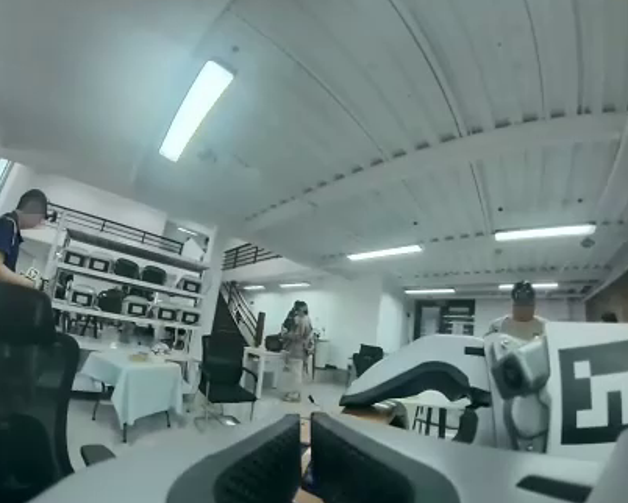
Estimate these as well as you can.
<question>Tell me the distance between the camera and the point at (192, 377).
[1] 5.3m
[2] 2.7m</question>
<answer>2</answer>
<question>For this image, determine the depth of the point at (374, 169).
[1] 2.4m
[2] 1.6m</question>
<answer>1</answer>
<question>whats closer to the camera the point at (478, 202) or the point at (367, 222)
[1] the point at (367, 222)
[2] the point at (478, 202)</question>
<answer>2</answer>
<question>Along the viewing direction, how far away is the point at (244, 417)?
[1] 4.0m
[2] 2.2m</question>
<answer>2</answer>
